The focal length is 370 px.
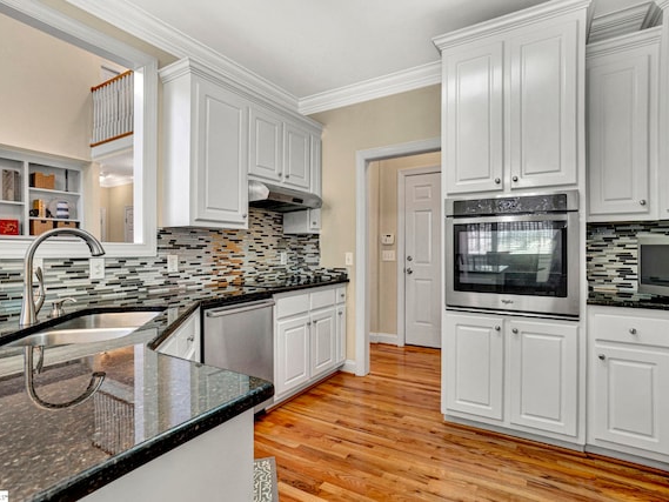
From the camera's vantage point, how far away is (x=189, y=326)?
1.95 m

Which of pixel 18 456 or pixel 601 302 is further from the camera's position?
pixel 601 302

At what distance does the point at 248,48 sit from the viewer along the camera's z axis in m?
2.75

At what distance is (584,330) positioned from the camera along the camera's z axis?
2026mm

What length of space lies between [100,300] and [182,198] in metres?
0.78

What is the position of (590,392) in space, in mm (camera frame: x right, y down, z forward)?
(1457, 802, 2023)

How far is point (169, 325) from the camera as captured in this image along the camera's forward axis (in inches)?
54.5

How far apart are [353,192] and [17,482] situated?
319 cm

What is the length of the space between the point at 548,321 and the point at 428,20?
6.72ft

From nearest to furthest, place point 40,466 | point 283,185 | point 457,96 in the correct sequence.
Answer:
point 40,466 → point 457,96 → point 283,185

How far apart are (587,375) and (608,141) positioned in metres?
1.43

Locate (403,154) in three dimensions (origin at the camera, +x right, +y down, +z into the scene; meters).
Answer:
(0.62, -0.85, 3.24)

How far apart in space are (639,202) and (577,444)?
1.49 metres

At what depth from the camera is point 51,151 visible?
446 centimetres

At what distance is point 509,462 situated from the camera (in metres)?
1.99

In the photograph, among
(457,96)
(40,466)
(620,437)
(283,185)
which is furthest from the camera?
(283,185)

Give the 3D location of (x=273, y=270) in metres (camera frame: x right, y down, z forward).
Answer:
(-0.58, 0.19, 3.53)

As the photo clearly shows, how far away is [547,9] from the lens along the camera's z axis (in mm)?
2059

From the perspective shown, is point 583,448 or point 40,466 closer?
point 40,466

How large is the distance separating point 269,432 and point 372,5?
276 cm

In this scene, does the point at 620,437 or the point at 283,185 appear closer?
the point at 620,437

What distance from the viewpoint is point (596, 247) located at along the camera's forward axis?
98.7 inches

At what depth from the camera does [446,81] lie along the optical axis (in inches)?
95.4
